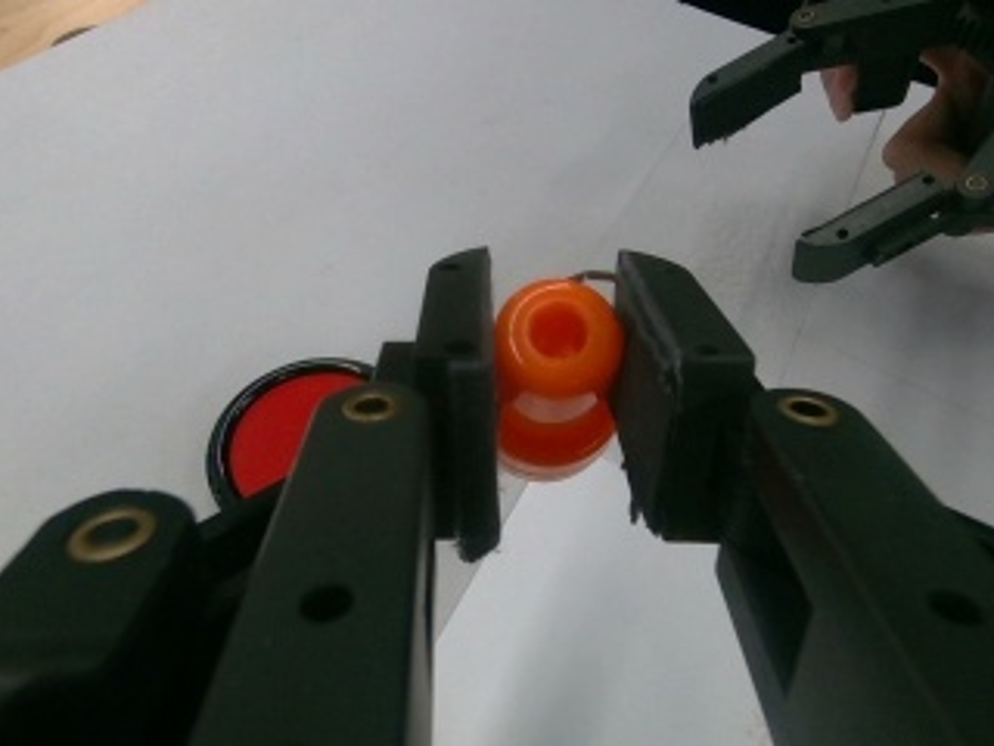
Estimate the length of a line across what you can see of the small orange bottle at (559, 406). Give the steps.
Physical span ≈ 3.3 cm
Edge pixels: (559, 281), (559, 477)
Span in pixels = 477 - 281 = 196 px
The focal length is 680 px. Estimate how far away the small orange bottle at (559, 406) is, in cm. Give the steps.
Depth = focal length · physical span / span in pixels = 680 · 3.3 / 196 = 11.4 cm
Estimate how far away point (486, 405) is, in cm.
8.4
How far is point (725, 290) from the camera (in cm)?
29.2
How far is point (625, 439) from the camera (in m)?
0.10
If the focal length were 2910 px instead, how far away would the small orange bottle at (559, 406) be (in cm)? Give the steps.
Depth = focal length · physical span / span in pixels = 2910 · 3.3 / 196 = 49.0 cm
